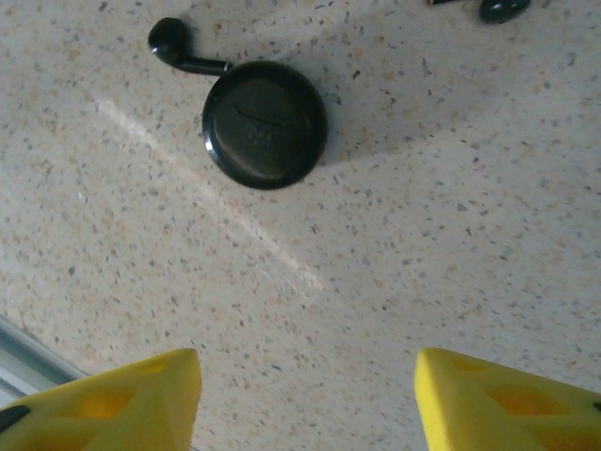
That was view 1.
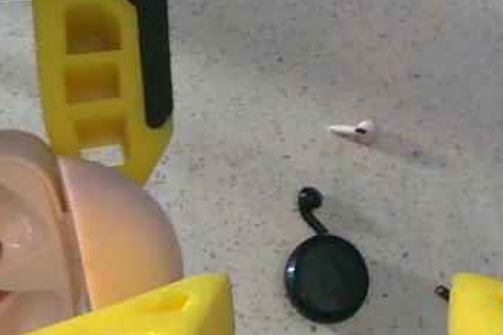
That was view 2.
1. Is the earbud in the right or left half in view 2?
right
